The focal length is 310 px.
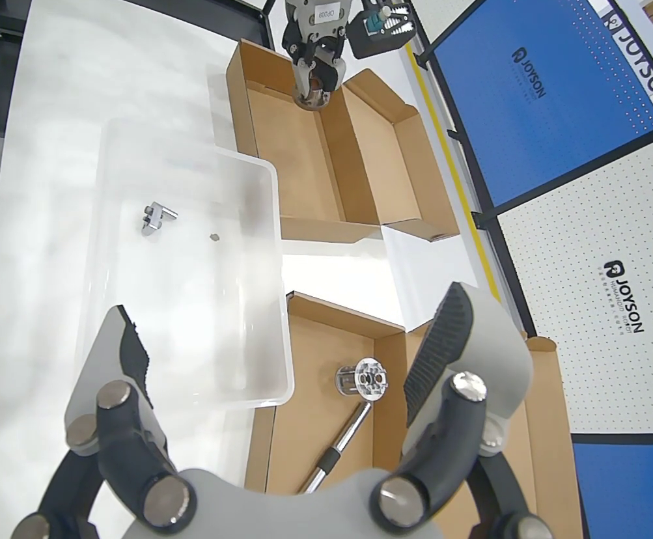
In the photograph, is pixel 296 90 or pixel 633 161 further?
pixel 633 161

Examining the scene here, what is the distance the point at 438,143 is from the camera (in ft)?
7.069

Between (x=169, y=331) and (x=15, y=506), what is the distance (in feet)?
0.651

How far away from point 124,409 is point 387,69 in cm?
245.6

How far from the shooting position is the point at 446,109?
91.76 inches

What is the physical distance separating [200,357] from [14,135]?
0.330 metres

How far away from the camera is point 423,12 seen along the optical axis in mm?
2398

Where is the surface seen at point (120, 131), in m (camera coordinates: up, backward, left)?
(0.147, -0.320, 0.223)

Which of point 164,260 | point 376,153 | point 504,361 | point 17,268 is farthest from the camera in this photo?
point 376,153

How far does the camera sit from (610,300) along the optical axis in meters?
1.668

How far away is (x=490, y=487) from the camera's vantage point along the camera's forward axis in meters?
0.077

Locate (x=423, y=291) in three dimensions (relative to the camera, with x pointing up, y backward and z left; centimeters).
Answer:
(-12.5, -156.2, -46.2)

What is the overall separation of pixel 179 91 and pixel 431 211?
519 millimetres

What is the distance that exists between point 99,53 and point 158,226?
0.276 meters

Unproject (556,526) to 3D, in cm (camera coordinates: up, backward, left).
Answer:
(-35.0, -41.8, -31.3)

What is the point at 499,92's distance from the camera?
6.802 feet

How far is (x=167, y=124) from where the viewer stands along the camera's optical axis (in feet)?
1.408

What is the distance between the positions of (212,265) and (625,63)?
2324 mm

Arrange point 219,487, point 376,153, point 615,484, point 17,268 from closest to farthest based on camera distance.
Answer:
point 219,487 → point 17,268 → point 376,153 → point 615,484

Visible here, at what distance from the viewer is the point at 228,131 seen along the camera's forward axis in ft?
1.602

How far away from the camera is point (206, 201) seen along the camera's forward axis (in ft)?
1.410

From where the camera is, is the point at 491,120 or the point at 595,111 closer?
the point at 595,111
